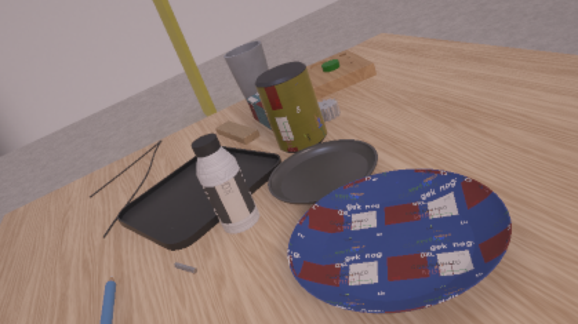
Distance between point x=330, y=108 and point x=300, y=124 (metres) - 0.093 m
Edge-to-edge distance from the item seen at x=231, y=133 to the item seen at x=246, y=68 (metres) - 0.067 m
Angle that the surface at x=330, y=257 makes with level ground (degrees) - 0 degrees
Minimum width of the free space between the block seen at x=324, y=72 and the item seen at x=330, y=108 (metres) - 0.068 m
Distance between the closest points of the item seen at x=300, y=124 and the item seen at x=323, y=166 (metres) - 0.014 m
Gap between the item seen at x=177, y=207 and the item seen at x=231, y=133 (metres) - 0.024 m
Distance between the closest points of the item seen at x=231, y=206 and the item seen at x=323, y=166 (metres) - 0.023 m
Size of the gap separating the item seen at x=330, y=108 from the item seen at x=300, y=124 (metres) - 0.017 m
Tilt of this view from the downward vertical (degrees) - 63 degrees
